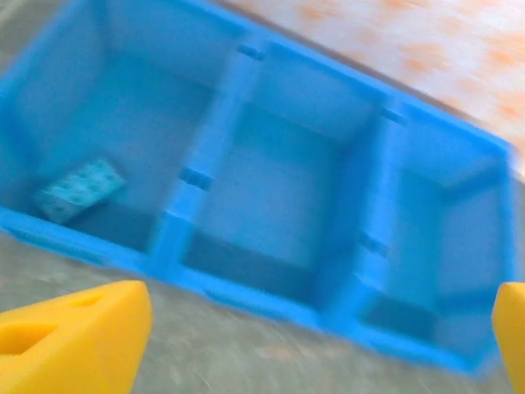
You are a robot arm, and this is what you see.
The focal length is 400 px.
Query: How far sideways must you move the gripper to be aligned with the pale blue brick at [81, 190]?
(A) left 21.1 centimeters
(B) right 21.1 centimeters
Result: A
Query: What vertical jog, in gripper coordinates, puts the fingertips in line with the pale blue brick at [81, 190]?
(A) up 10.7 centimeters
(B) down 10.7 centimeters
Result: B
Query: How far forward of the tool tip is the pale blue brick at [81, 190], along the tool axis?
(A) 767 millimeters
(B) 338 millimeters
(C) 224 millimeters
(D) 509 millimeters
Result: C
